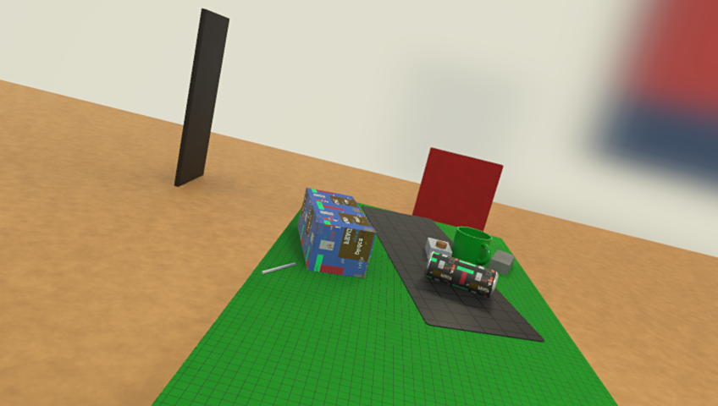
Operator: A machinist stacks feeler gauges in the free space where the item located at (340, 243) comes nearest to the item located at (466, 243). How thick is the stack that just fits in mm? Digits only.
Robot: 245
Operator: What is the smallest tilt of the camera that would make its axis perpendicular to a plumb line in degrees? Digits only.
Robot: 14
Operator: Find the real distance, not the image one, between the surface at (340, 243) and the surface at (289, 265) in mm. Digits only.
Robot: 98
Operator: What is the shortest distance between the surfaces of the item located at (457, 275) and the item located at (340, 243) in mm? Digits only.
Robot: 125
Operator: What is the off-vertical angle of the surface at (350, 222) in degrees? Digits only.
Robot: 90
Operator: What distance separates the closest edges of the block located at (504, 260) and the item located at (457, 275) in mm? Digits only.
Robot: 158
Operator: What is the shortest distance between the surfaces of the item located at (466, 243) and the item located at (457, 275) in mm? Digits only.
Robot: 106
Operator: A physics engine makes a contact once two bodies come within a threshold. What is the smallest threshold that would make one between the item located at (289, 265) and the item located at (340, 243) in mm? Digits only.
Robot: 20
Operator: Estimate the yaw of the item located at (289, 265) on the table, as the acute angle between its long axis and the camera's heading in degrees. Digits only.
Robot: 30
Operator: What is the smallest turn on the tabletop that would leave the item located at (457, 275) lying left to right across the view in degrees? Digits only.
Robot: 18
